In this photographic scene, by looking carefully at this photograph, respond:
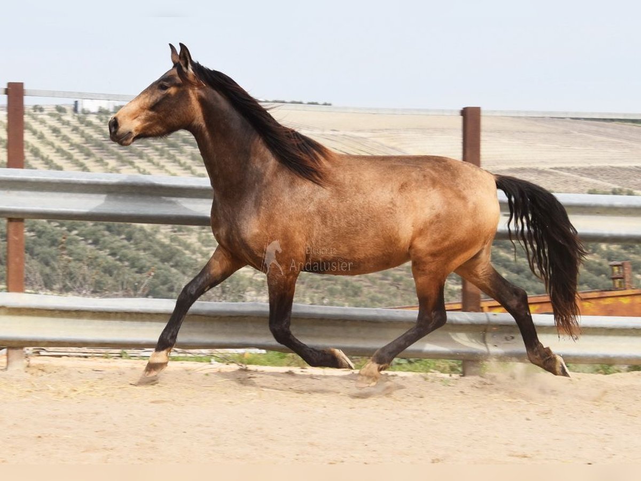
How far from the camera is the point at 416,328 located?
1016 cm

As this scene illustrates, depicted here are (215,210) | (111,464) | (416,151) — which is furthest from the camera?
(416,151)

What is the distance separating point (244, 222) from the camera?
9820mm

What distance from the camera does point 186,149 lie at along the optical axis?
18234 mm

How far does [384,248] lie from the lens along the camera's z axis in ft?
33.0

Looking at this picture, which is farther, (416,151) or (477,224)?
(416,151)

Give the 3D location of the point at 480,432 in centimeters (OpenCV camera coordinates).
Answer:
(83, 99, 813)

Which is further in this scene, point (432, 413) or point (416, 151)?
point (416, 151)

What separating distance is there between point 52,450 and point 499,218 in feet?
14.6

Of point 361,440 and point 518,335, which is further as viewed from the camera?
point 518,335

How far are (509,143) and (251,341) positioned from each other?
13865mm

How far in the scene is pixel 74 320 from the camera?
34.1ft

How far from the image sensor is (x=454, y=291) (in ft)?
69.9

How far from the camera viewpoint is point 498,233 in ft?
36.1

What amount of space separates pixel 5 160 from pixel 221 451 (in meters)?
11.4

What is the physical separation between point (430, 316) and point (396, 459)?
3275 mm

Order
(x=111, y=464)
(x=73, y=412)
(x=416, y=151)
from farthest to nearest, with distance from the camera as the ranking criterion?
(x=416, y=151)
(x=73, y=412)
(x=111, y=464)

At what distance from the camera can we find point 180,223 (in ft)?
34.7

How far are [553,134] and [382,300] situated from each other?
5.11 metres

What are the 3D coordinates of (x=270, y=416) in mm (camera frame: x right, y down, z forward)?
(-269, 945, 8484)

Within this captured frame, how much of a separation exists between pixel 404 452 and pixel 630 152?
17076 mm

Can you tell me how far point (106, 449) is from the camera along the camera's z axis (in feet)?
22.7

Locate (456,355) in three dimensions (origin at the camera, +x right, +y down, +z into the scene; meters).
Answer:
(0.95, 0.80, 10.95)
